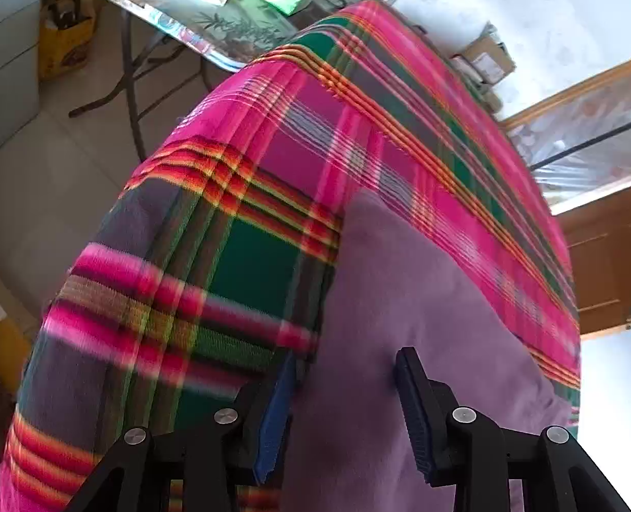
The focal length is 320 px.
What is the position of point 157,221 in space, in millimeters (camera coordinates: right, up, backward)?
(-64, 14, -117)

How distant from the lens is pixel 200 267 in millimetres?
125

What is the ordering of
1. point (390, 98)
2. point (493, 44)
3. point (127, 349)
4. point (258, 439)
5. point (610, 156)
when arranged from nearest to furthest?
point (258, 439) → point (127, 349) → point (390, 98) → point (493, 44) → point (610, 156)

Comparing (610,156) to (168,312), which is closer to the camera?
(168,312)

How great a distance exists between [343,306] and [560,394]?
1.543ft

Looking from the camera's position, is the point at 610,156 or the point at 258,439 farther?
the point at 610,156

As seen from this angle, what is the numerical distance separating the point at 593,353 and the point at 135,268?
175.3 centimetres

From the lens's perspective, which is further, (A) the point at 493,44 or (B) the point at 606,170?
(B) the point at 606,170

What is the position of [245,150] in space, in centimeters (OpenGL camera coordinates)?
(-3.6, 5.3, -15.1)

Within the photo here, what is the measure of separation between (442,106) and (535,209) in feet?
1.051

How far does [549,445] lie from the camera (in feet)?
0.171

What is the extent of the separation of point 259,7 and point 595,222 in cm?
194.6

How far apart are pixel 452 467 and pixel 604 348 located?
1.684 m

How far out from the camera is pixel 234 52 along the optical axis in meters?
0.343

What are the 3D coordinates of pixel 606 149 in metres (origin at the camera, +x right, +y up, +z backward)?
(1.666, 0.670, -1.182)

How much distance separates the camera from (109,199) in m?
0.706

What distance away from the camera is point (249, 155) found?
15.2 centimetres

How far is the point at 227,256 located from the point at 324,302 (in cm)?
5.1

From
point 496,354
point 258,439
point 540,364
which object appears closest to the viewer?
point 258,439

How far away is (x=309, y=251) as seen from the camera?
16.0 centimetres

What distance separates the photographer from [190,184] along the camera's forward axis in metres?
0.129

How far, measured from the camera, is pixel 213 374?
116 mm

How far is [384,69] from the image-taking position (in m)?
0.274
